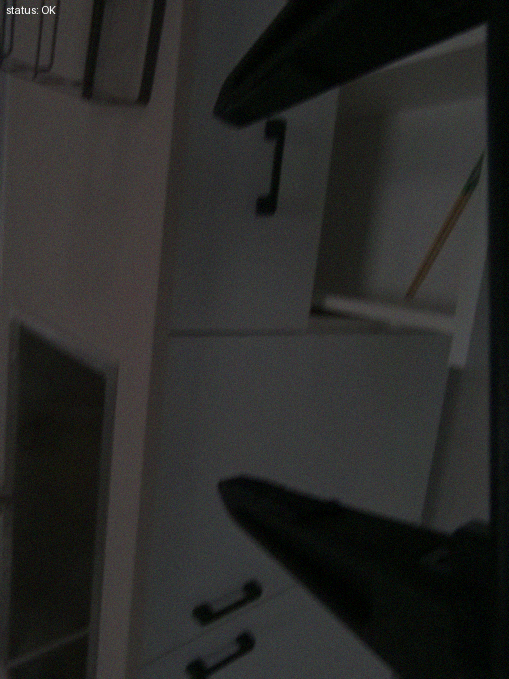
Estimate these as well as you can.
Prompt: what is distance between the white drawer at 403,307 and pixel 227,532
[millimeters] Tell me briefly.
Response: Approximately 353 millimetres.

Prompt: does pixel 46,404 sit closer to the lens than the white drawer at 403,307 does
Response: No.

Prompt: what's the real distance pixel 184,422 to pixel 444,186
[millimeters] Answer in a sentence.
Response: They're about 483 millimetres apart.

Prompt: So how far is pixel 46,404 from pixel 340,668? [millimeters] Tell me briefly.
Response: Estimated: 710 millimetres.

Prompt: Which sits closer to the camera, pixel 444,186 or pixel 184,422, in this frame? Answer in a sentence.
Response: The nearer one is pixel 184,422.

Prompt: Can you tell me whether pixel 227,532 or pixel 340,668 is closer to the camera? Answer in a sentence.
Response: Pixel 227,532 is closer.

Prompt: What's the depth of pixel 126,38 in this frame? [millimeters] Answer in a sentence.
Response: It's 475 millimetres away.

